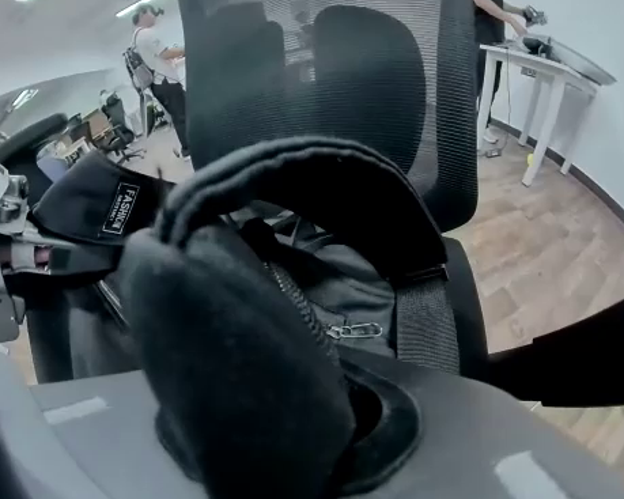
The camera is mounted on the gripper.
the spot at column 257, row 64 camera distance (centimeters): 21.8
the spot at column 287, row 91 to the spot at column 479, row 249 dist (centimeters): 91.8
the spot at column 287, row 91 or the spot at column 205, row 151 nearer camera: spot at column 287, row 91
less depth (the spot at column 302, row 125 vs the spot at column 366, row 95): spot at column 366, row 95
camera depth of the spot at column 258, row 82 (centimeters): 23.0
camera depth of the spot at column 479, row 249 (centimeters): 74.3
